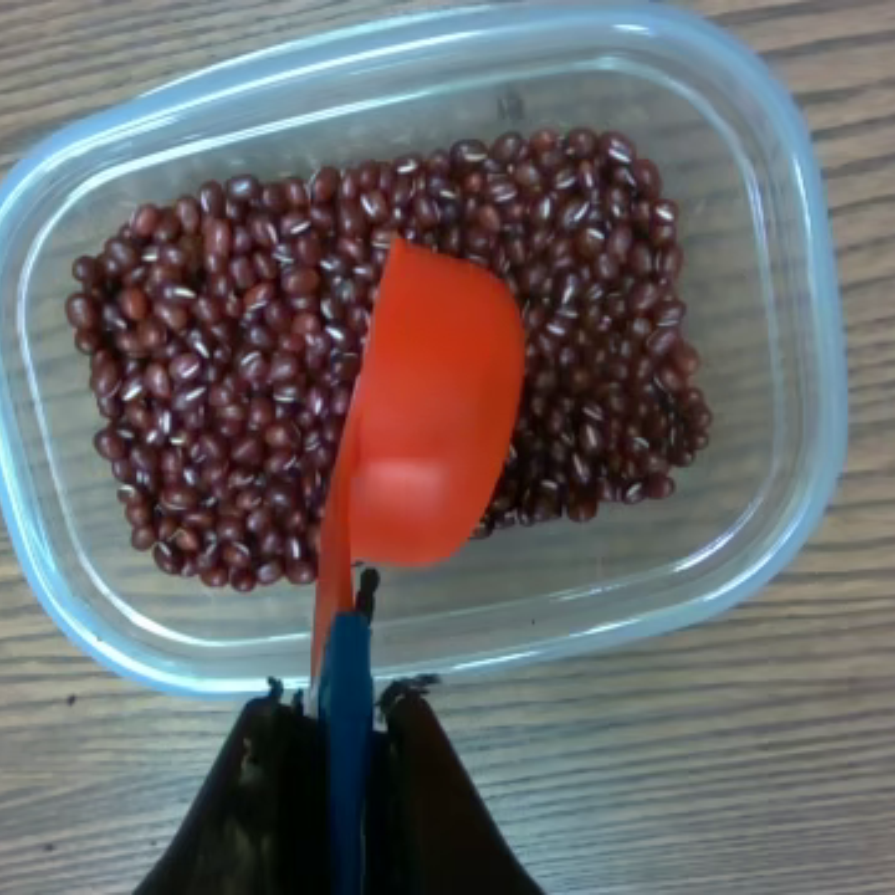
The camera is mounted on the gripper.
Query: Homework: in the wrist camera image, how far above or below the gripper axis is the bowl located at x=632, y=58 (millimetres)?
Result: Up by 74 millimeters
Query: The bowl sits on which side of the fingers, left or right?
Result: Right
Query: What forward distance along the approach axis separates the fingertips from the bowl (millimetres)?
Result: 90 millimeters
